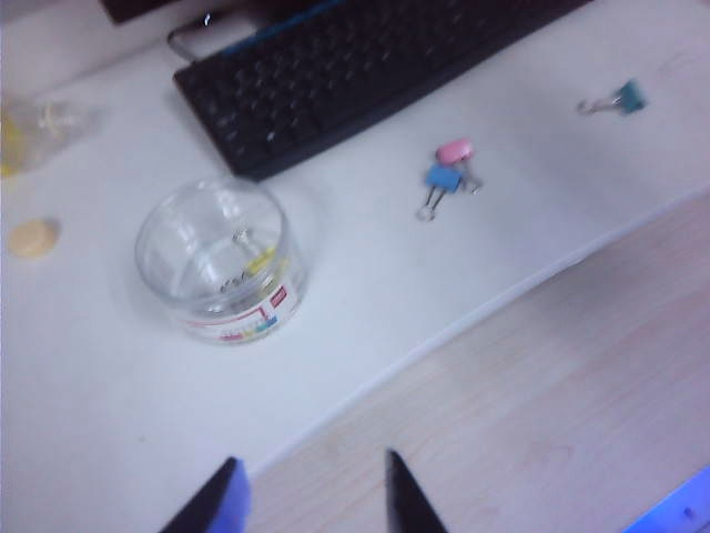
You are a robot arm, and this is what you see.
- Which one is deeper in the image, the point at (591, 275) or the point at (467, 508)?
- The point at (591, 275)
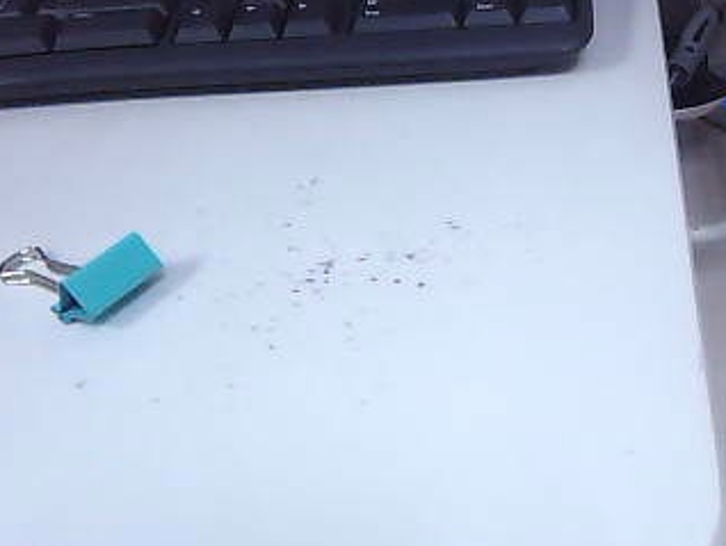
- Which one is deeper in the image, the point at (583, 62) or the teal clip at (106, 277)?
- The point at (583, 62)
